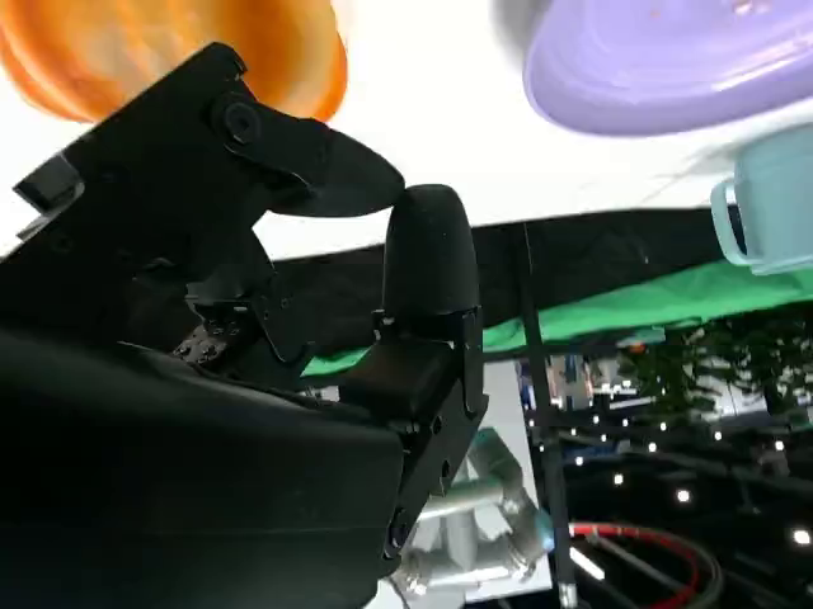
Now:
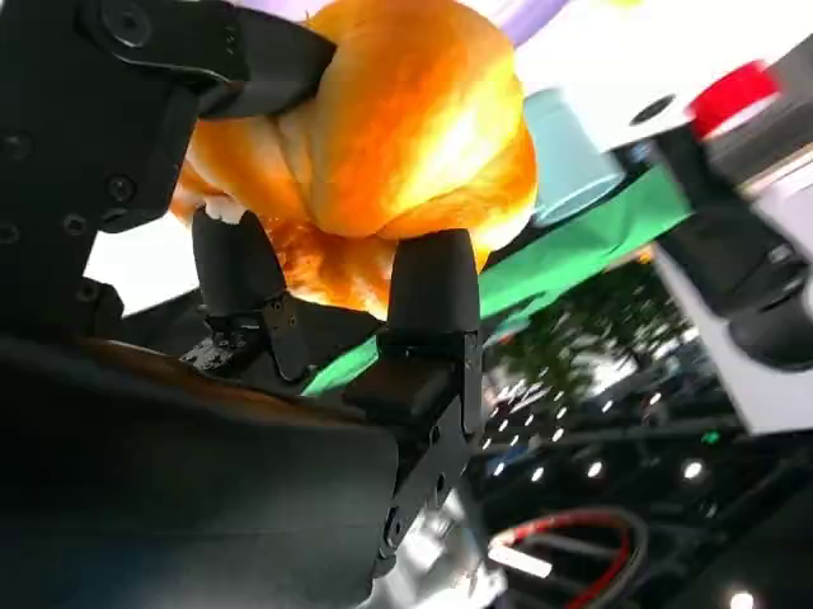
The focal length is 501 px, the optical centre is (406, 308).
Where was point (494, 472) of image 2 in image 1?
[576, 462]
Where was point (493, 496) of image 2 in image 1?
[569, 484]
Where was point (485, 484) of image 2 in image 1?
[563, 470]
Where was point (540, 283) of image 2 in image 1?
[704, 307]
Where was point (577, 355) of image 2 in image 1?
[702, 376]
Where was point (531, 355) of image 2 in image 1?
[650, 361]
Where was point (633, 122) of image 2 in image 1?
out of view
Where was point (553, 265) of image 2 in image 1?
[724, 293]
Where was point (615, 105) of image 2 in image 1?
out of view
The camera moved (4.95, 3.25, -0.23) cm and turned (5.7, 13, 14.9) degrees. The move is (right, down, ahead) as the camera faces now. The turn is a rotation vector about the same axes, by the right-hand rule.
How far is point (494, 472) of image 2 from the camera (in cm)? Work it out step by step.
Match in image 1: (576, 462)
Lens distortion: small
With the camera's turn undone = (576, 462) rotated by (-5.7, -13, -14.9) degrees = (499, 473)
Parallax in x = 499 - 494 = 5 px, too small to triangulate
Depth ≈ 544.5 cm
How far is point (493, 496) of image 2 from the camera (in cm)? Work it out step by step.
Match in image 1: (569, 484)
Lens distortion: small
With the camera's turn undone = (569, 484) rotated by (-5.7, -13, -14.9) degrees = (499, 497)
Parallax in x = 499 - 493 = 6 px, too small to triangulate
Depth ≈ 544.1 cm
